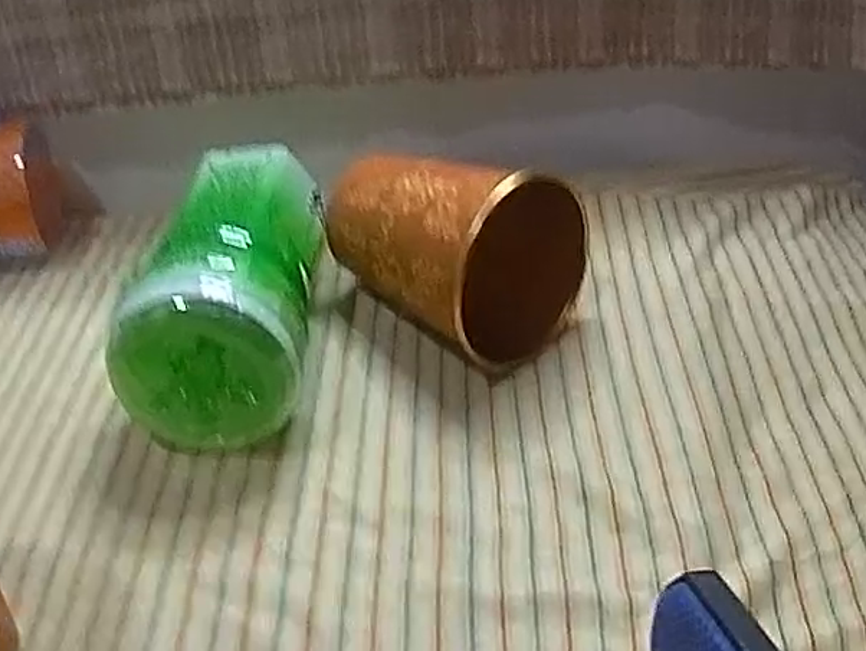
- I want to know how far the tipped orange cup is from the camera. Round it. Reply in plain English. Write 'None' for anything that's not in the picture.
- From the lens, the tipped orange cup is about 29 cm away.
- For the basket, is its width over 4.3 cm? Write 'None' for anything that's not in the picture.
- None
